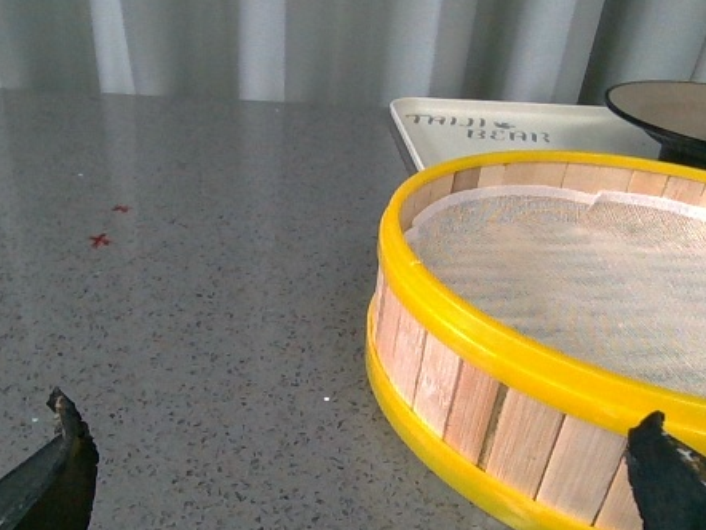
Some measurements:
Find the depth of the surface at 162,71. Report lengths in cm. 67.1 cm
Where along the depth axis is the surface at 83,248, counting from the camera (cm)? 36.1 cm
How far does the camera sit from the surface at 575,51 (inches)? 27.0 in
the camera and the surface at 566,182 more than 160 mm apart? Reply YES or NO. YES
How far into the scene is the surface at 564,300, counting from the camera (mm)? 294 mm
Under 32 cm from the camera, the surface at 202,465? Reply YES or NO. YES
